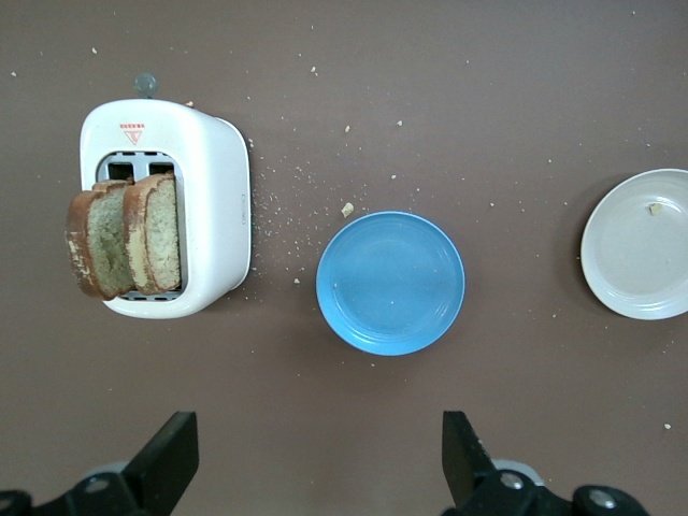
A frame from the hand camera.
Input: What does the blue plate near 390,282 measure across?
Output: 0.20 m
